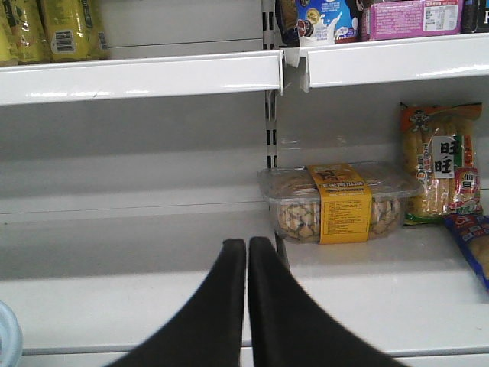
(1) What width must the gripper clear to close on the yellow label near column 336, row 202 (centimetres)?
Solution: Looks like 7.6 centimetres.
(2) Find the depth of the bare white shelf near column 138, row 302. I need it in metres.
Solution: It's roughly 0.492 metres from the lens.
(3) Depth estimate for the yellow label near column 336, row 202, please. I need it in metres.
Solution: The yellow label near column 336, row 202 sits about 0.551 metres away.
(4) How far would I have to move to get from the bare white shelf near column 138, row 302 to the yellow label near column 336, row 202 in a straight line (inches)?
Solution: approx 12.0 inches
